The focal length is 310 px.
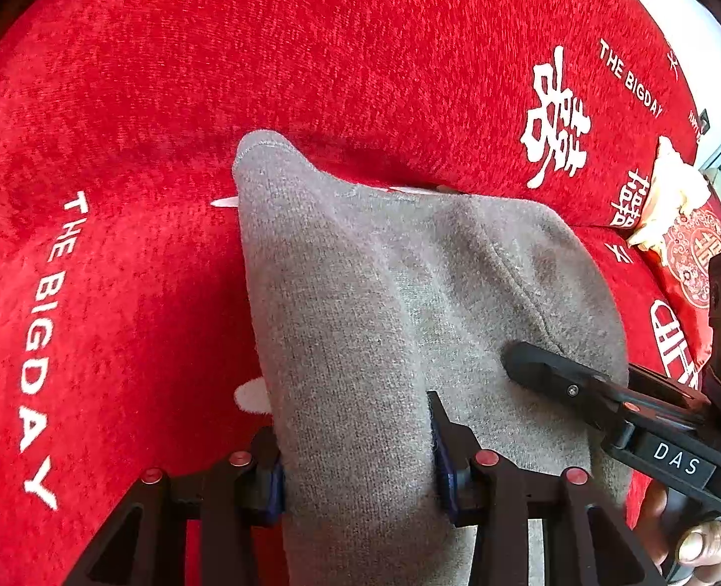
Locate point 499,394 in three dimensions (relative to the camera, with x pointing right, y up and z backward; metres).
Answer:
(0.060, -0.043, -0.118)

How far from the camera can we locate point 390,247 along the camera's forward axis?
0.15 metres

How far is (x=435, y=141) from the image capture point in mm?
264

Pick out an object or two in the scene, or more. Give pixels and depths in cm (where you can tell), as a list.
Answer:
- grey knitted garment [387, 289]
- red sofa cover [112, 304]: 16.9 cm

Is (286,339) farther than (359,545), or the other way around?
(286,339)

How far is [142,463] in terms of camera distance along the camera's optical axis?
115 millimetres

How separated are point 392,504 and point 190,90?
0.27 m

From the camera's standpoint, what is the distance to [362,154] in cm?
26.9

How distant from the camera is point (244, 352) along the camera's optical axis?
0.17 m

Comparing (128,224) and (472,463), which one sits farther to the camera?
(128,224)

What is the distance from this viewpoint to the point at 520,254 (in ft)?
0.51

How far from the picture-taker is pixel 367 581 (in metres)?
0.05

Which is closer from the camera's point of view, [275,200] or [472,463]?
[472,463]

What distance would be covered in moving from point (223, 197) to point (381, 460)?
0.891 ft

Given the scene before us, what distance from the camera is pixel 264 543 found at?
109 millimetres

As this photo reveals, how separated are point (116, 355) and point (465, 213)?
0.24 metres

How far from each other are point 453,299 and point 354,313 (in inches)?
2.59

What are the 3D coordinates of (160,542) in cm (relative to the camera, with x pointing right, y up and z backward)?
(-4.6, -5.5, -4.0)
